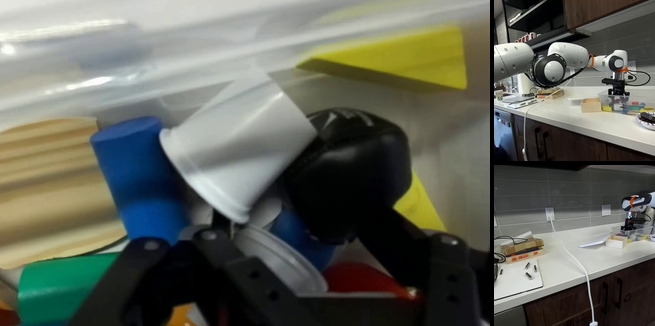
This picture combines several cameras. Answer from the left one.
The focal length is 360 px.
Width of the white plastic cup at pixel (240, 141) please. [cm] Just the number.
4.9
